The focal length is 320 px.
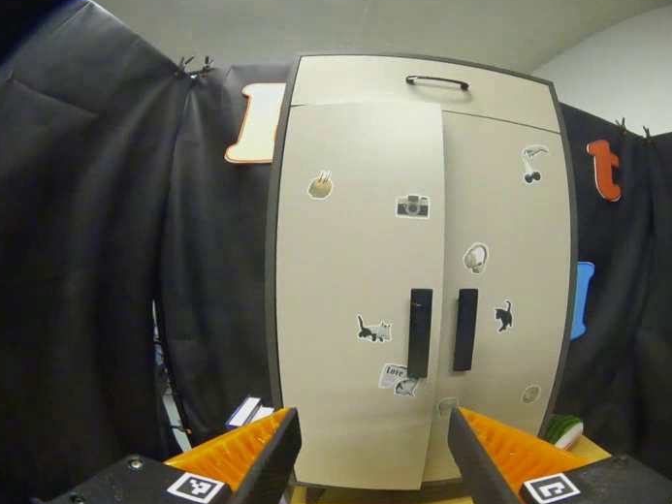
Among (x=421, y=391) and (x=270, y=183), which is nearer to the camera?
(x=421, y=391)

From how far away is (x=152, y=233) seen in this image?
2.411ft

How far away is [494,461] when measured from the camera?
7.7 cm

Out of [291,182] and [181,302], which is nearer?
[291,182]

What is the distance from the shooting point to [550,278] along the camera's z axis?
41.1 centimetres

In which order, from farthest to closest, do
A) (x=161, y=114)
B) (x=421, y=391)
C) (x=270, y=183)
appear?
(x=161, y=114), (x=270, y=183), (x=421, y=391)

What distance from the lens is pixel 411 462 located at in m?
0.39

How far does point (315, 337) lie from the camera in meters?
0.43

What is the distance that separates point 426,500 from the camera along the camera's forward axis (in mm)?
480

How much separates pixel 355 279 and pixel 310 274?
0.218 feet

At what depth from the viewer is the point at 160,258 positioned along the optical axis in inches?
30.62

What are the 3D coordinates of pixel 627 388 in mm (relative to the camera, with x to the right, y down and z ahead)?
(1141, 593, 691)

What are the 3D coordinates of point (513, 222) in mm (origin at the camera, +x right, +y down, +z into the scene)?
(270, -57, 419)

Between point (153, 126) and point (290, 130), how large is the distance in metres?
0.52

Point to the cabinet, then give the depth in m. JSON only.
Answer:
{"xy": [422, 272], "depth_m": 0.384}

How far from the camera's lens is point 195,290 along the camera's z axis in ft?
2.71

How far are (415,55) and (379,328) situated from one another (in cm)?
56.4

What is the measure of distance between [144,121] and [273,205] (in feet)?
1.80
